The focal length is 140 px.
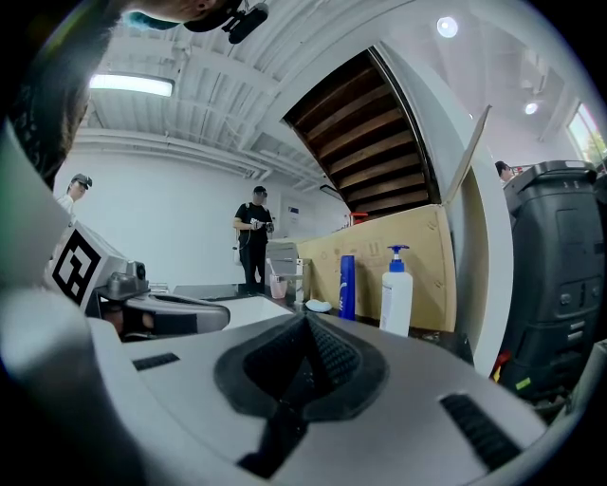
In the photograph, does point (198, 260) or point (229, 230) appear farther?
point (229, 230)

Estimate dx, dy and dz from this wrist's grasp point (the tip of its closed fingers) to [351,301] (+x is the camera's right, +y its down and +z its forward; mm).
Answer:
(123, 95, 228)

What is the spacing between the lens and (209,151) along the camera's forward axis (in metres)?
1.871

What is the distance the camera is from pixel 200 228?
6.784 feet

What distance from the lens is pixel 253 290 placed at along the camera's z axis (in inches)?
27.53

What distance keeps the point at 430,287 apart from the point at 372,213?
7.721 feet

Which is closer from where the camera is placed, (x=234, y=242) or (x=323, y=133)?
(x=323, y=133)

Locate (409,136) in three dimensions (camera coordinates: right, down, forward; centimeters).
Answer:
(115.1, -117.5, 116.1)

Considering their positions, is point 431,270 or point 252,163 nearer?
point 431,270

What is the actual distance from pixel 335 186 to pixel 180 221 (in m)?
2.562

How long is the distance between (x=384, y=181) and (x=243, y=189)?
2.483 meters

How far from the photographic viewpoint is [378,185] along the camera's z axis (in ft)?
6.330

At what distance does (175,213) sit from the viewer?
6.013 feet

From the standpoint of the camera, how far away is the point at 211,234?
2.172 meters

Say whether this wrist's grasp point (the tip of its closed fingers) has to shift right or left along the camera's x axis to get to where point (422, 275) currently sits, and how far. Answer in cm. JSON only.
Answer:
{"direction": "right", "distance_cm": 26.3}

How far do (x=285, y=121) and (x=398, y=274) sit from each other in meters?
2.169

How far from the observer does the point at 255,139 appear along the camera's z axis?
5.767ft

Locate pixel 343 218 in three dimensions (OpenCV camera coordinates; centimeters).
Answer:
(110.3, -67.1, 398.0)

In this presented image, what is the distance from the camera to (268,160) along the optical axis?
2248mm

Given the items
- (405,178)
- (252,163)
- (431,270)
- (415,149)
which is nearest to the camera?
(431,270)

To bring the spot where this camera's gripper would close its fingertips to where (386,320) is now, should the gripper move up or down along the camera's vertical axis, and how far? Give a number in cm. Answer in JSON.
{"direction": "down", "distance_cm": 10.0}

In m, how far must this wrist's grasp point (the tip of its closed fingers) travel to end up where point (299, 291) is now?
0.437

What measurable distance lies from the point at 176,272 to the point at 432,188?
154.07 inches

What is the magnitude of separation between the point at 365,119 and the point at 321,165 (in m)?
0.878

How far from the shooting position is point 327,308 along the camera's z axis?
1.402 ft

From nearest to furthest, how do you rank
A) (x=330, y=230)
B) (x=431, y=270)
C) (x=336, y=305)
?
(x=431, y=270) → (x=336, y=305) → (x=330, y=230)

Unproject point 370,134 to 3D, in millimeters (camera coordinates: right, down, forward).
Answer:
(762, -1263, 1359)
